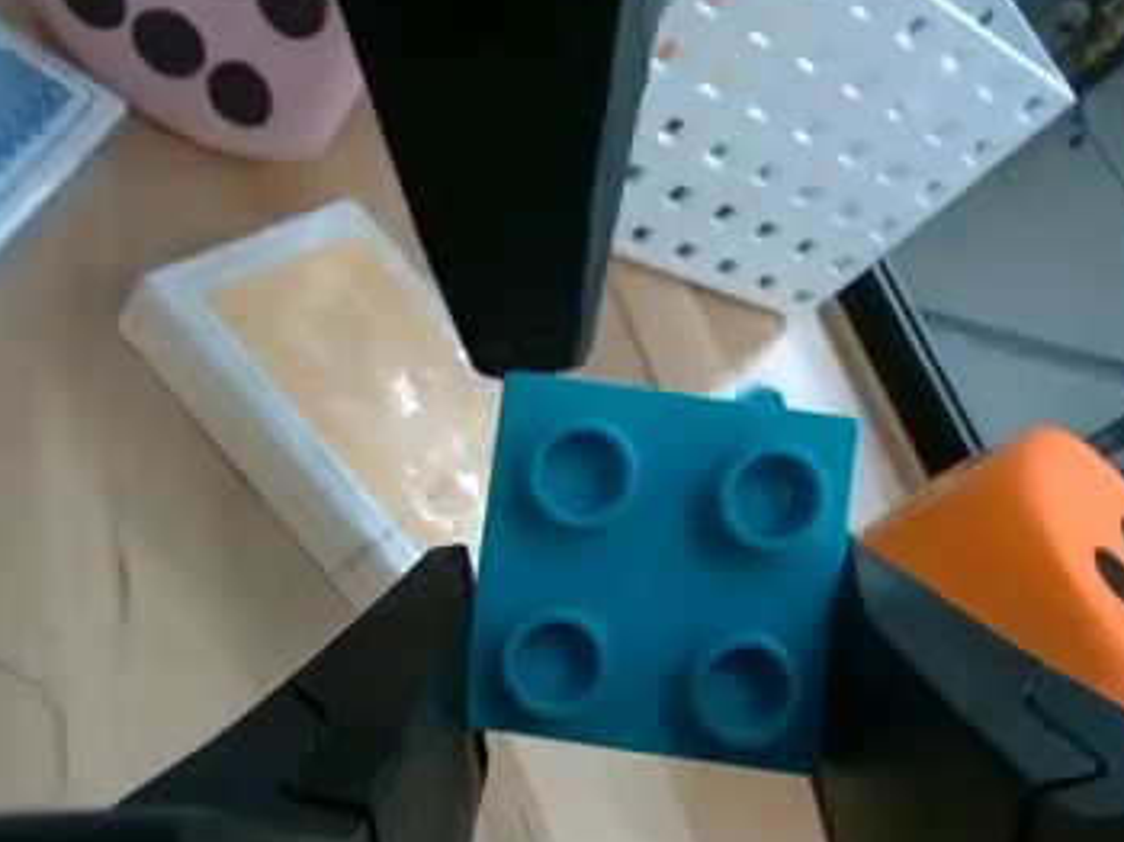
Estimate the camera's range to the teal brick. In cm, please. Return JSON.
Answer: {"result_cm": 9.2}
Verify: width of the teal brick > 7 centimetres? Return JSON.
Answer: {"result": false}
